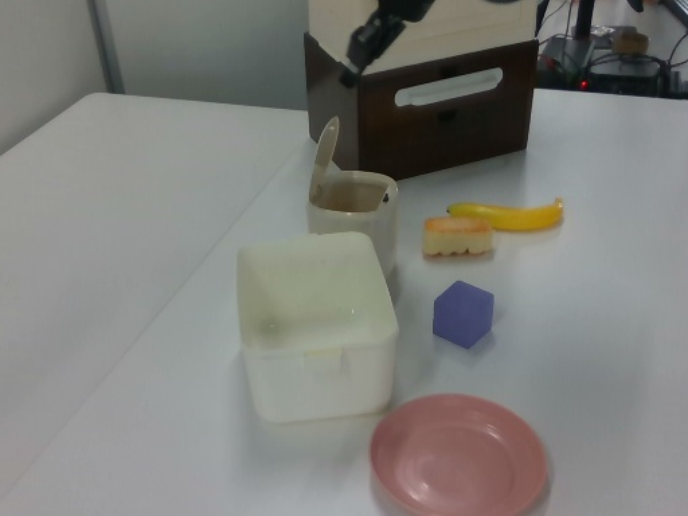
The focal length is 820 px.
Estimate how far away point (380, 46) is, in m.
1.055
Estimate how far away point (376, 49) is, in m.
1.060
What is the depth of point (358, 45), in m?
1.027
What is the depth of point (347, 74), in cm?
110.0
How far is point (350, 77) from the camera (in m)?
1.100
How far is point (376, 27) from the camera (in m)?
1.023
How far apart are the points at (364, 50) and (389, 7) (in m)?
0.058
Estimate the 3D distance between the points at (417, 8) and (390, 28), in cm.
4.8
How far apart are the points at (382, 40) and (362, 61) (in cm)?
3.6
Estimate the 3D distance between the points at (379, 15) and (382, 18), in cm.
0.5
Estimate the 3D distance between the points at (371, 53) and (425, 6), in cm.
9.4
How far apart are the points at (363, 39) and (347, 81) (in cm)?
9.3
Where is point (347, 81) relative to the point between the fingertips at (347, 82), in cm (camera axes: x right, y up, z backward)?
-0.1, -0.2, 1.6
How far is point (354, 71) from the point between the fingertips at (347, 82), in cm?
3.0
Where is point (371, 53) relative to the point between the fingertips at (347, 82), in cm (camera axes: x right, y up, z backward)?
2.8, 2.4, 5.4
